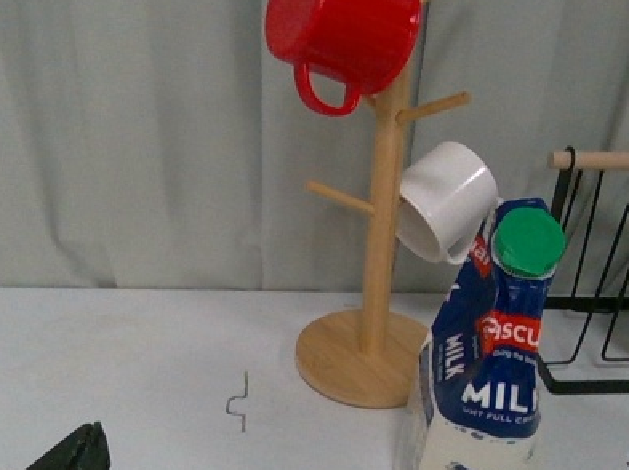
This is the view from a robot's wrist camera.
Question: What depth does the camera see the surface at (466, 357) at in cm? Round it.
Answer: 32 centimetres.

Question: What depth does the camera see the surface at (24, 15) at in cm? Round it.
Answer: 49 centimetres.

Question: What depth does the camera see the surface at (252, 434) at in cm? Round it.
Answer: 45 centimetres.

Question: What depth does the camera see the surface at (308, 264) at in cm? Round it.
Answer: 61 centimetres.

Question: What depth does the camera see the surface at (18, 389) at in cm? Round it.
Answer: 49 centimetres.

